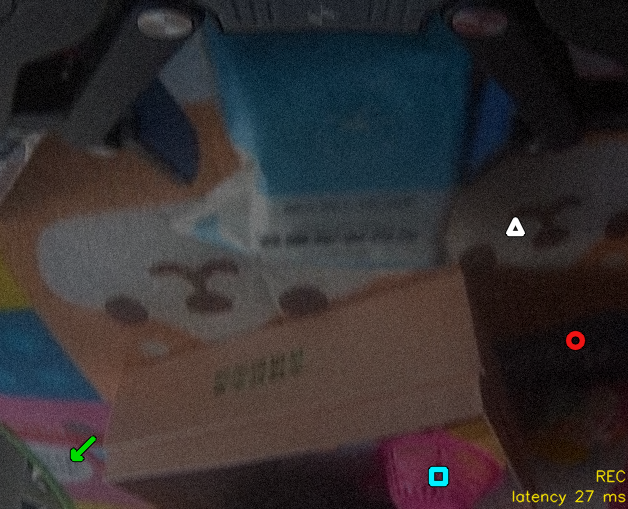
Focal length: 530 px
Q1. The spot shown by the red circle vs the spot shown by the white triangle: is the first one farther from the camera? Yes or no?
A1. Yes

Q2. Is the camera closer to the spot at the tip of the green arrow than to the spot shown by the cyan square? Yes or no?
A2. No

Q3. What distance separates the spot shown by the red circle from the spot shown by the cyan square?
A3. 0.108 m

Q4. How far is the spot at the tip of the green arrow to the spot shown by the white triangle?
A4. 0.405 m

